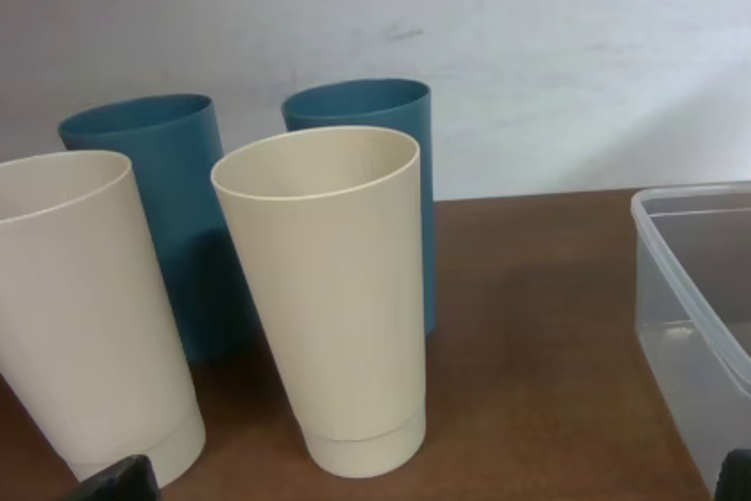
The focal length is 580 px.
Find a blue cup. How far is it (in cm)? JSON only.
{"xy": [160, 127], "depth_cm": 32.4}
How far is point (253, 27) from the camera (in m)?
0.543
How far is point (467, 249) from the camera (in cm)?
52.7
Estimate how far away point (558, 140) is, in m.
0.596
